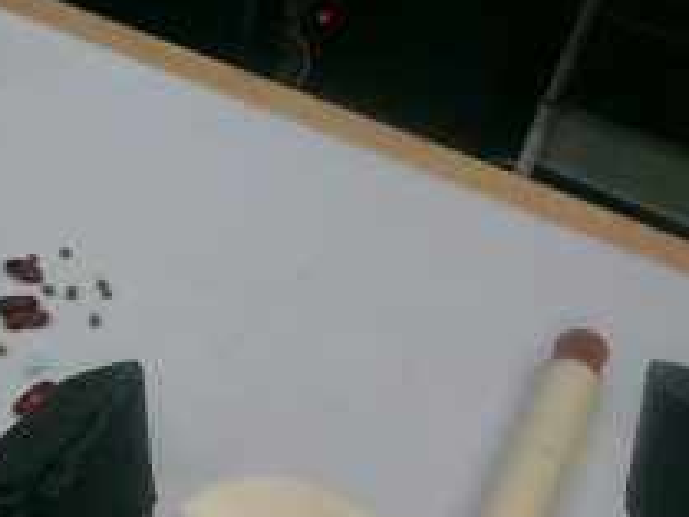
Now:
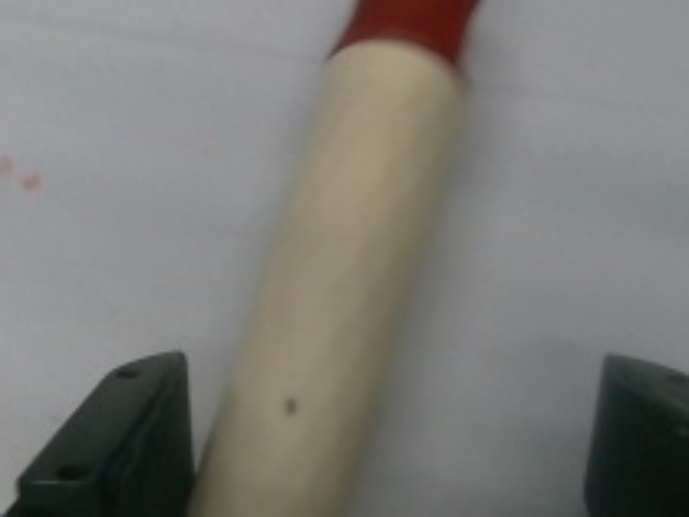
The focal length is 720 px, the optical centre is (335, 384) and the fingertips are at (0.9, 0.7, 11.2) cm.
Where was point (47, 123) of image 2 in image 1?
[423, 359]
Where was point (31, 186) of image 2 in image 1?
[414, 378]
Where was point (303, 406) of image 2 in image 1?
[551, 452]
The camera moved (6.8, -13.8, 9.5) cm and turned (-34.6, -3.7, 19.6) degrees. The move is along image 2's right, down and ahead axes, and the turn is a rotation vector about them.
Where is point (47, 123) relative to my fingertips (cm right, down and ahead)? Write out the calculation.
In image 1: (423, 359)
Lens distortion: small
With the camera's turn undone = (423, 359) rotated by (34.6, 3.7, -19.6) degrees = (394, -194)
Parallax in x = 394 − 47 = 347 px
Pixels from centre = 394 − 335 = 59 px
Depth = (focal length × move right − pixels from centre × move ahead) ÷ parallax = (720 × 6.8 − 59 × 9.5) ÷ 347 = (4896 − 560.5) ÷ 347 = 4335.5 ÷ 347 = 12.5 cm
Right of the camera = (x − centre x) × depth ÷ focal length = (47 − 335) × 12.5 ÷ 720 = -5.0 cm
Down from the camera = (y − centre y) × depth ÷ focal length = (123 − 384) × 12.5 ÷ 720 = -4.5 cm
Offset = (right, down, depth) − fingertips = (-5.0, -4.5, 12.5) − (0.9, 0.7, 11.2) = (-5.9, -5.2, 1.3) cm
If I closed now, would that point be between the fingertips? no
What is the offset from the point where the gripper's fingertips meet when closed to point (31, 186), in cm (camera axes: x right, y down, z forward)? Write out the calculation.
In image 1: (414, 378)
Lens distortion: small
With the camera's turn undone = (414, 378) rotated by (34.6, 3.7, -19.6) degrees = (390, -160)
Parallax in x = 390 − 31 = 359 px
Pixels from centre = 390 − 335 = 55 px
Depth = (focal length × move right − pixels from centre × move ahead) ÷ parallax = (720 × 6.8 − 55 × 9.5) ÷ 359 = (4896 − 522.5) ÷ 359 = 4373.5 ÷ 359 = 12.2 cm
Right of the camera = (x − centre x) × depth ÷ focal length = (31 − 335) × 12.2 ÷ 720 = -5.2 cm
Down from the camera = (y − centre y) × depth ÷ focal length = (186 − 384) × 12.2 ÷ 720 = -3.4 cm
Offset = (right, down, depth) − fingertips = (-5.2, -3.4, 12.2) − (0.9, 0.7, 11.2) = (-6.1, -4.1, 1.0) cm
If I closed now, would that point be between the fingertips? no
